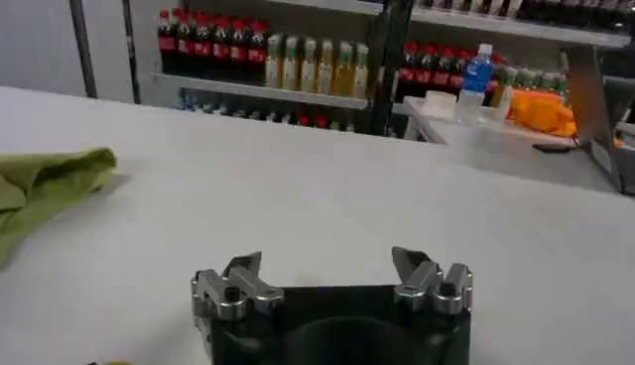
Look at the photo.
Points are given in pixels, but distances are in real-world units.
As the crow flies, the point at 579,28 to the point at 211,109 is 155.4 cm.
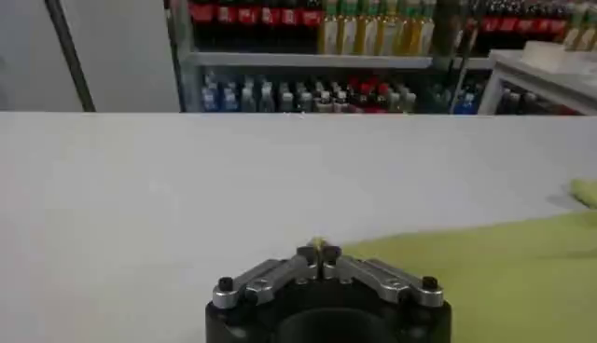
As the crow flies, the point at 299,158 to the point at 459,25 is 99.1 cm.
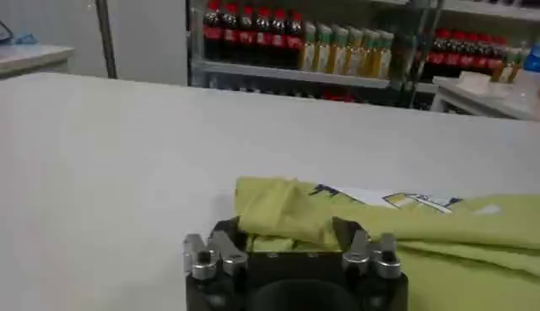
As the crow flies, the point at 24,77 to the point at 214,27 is 82.3 cm.
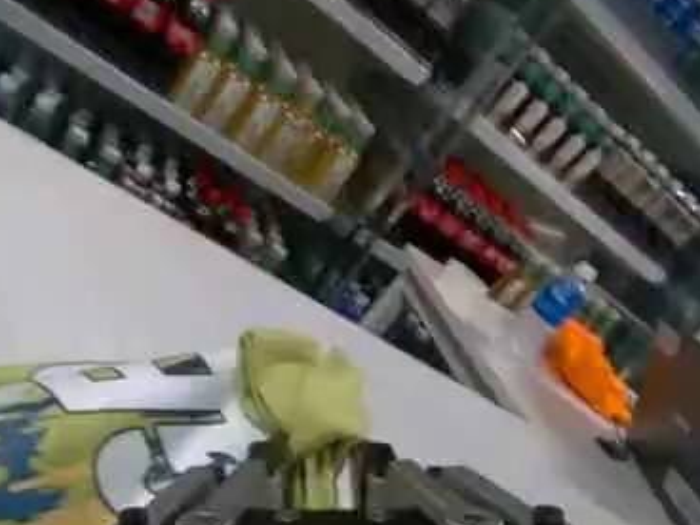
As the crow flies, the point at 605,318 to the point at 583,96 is 68.0 cm.
